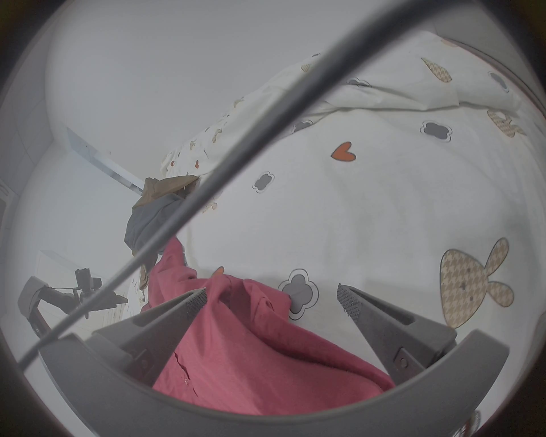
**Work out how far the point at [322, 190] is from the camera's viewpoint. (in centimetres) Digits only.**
17.8

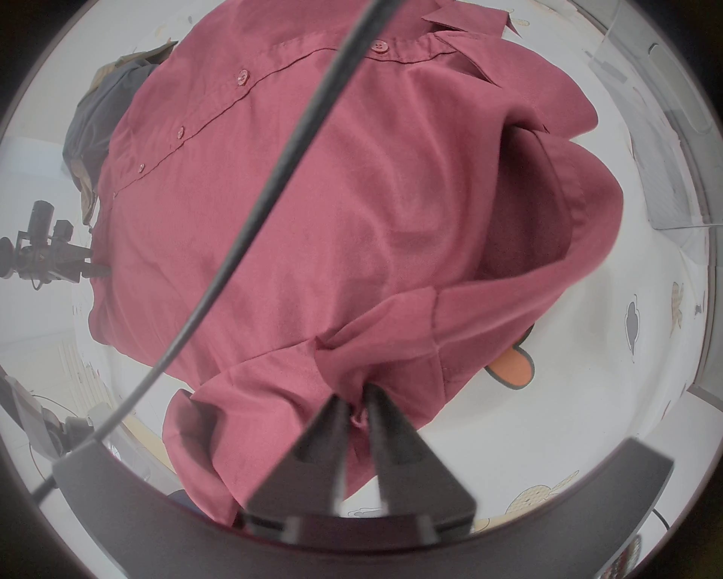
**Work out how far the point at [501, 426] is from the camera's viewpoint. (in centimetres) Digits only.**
8.4

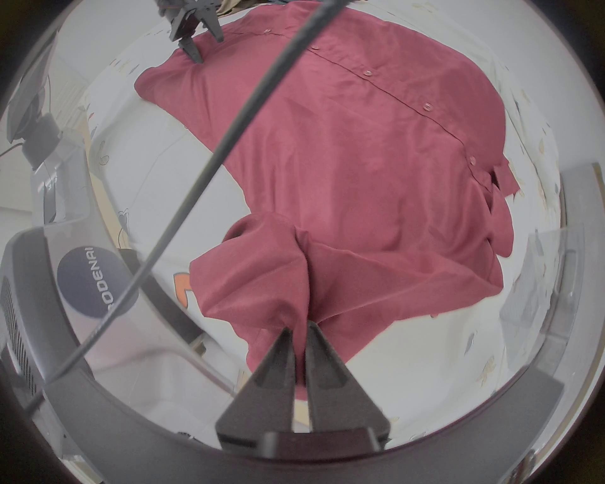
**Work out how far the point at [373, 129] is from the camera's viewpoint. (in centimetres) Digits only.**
12.8

